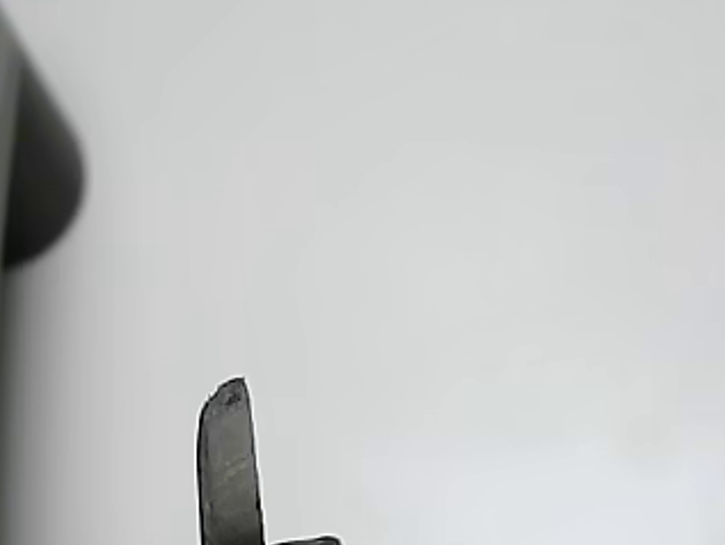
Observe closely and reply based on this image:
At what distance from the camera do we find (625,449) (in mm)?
292

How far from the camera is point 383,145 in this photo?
1.079 feet

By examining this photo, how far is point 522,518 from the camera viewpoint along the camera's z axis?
0.290m

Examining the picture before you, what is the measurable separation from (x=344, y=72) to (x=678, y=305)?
0.089 meters

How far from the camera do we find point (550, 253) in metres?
0.312

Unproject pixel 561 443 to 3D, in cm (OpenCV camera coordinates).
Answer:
(3.7, 3.2, 29.5)

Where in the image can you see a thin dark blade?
(227,482)

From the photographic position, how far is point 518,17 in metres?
0.336

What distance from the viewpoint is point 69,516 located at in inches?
12.12

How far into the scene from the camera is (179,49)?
34.9 centimetres

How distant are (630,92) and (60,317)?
0.419 ft

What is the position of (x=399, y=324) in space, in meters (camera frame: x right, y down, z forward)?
(0.007, 0.010, 0.311)

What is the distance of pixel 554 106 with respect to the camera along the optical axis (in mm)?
325

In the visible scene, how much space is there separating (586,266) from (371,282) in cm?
4.3

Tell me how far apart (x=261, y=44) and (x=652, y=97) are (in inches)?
3.41
